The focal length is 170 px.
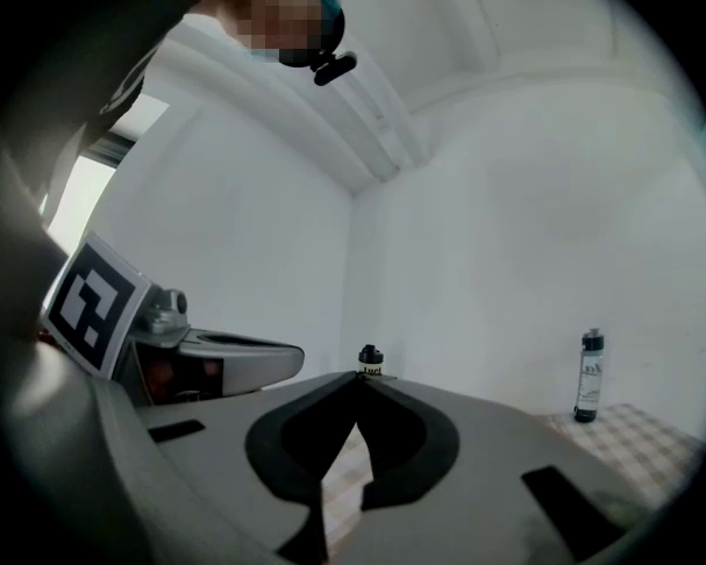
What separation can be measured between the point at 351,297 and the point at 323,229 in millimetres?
375

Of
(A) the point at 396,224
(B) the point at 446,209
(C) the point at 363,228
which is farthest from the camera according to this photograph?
(C) the point at 363,228

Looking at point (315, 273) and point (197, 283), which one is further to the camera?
point (315, 273)

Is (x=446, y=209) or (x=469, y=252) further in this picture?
(x=446, y=209)

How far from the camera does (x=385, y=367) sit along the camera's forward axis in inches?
26.79

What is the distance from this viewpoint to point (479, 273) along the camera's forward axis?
0.532 meters

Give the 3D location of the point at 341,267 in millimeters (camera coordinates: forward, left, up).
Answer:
(936, 63, 79)

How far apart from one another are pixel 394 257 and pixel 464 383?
0.572m

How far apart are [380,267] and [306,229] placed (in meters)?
0.394

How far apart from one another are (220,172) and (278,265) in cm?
43.7

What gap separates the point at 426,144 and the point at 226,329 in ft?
4.176

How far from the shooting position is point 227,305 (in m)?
0.520

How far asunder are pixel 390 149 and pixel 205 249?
1.015m

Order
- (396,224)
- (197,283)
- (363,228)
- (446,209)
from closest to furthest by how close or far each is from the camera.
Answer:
(197,283) → (446,209) → (396,224) → (363,228)

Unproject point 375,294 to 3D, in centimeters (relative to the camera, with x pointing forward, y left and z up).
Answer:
(79.8, -10.2, -5.6)

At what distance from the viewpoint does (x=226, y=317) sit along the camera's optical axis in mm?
512

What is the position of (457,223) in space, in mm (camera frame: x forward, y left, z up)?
(616, -417, 237)

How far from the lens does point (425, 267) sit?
67.1cm

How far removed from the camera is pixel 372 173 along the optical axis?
35.20 inches

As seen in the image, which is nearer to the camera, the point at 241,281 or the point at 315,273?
the point at 241,281

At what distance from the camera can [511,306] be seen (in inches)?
17.52

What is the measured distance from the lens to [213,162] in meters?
0.485

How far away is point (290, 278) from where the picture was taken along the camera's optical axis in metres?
0.710
